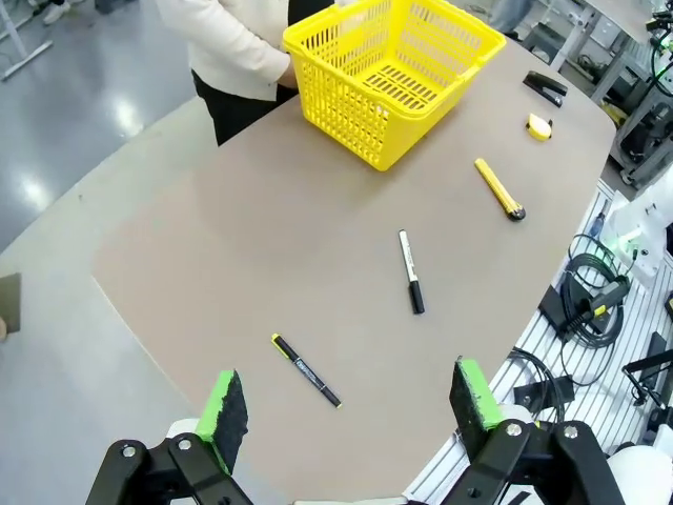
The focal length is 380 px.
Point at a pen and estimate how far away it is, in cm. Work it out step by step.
Location: (306, 368)
Edge pixels: (274, 336), (339, 406)
Size in the image = √((339 − 274)² + (406 − 336)²) = 96 px
Physical size ≈ 13.1 cm
Distance = focal length × physical size / size in the image = 380 × 13.1 / 96 = 51.9 cm
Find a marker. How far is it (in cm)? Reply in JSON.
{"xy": [410, 269], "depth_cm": 57.7}
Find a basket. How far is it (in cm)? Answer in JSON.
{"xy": [391, 68], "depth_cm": 76.1}
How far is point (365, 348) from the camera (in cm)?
52.6
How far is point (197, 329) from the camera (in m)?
0.51
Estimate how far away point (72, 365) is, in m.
1.21
